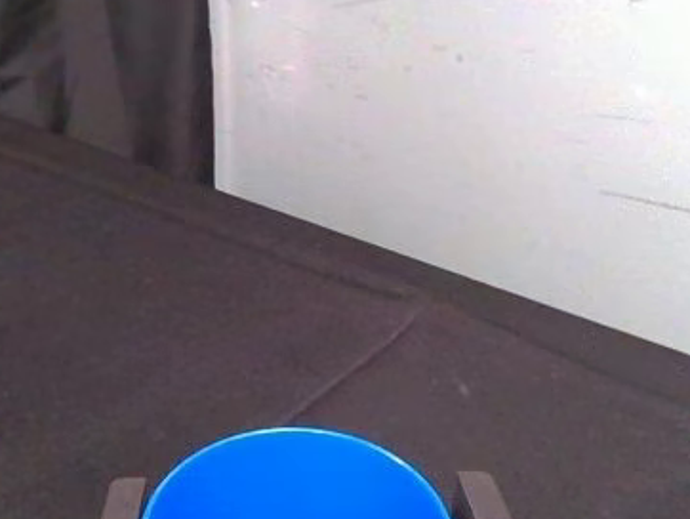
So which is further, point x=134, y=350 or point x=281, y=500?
point x=134, y=350
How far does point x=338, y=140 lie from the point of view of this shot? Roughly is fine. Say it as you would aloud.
eighty centimetres
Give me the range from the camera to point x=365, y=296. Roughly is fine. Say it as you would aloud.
forty centimetres
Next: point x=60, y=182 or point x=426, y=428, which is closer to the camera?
point x=426, y=428
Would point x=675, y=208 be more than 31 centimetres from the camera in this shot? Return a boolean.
true
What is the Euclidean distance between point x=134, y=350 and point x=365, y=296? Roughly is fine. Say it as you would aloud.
twelve centimetres
